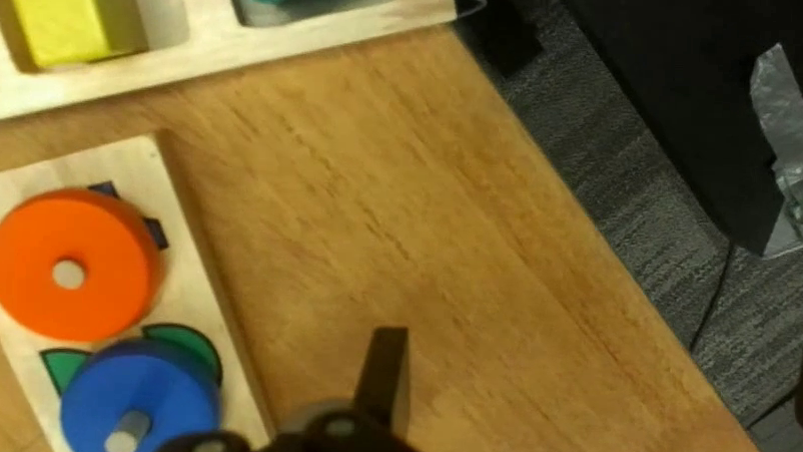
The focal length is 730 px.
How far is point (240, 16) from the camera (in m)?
0.179
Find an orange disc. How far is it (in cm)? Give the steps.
Pixel: (101, 245)
Endpoints: (74, 188), (74, 341)
Span in the image = 341 - 188 = 153 px
Real span ~ 3.6 cm
Distance = focal length * real span / span in the image = 730 * 3.6 / 153 = 17.2 cm
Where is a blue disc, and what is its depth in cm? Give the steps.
Pixel: (101, 405)
Endpoints: (70, 447), (201, 361)
Span in the image = sqrt((201 - 70)**2 + (447 - 361)**2) = 157 px
Real span ~ 3.8 cm
Distance = focal length * real span / span in the image = 730 * 3.8 / 157 = 17.7 cm
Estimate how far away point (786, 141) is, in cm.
29.5
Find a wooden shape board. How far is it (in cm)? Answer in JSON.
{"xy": [195, 44], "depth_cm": 17.5}
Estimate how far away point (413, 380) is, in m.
0.214
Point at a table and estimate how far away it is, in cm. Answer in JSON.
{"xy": [426, 195], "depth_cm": 20.0}
